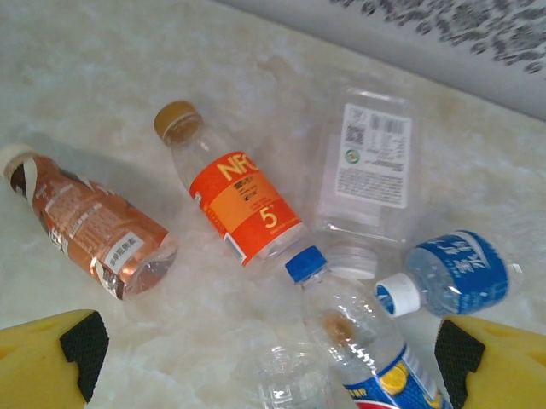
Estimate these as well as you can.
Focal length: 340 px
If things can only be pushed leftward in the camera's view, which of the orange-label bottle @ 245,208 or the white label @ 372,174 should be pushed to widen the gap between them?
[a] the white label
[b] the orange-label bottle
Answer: b
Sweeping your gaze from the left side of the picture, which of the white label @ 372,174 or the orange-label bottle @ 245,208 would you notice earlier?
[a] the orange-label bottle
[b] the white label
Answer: a
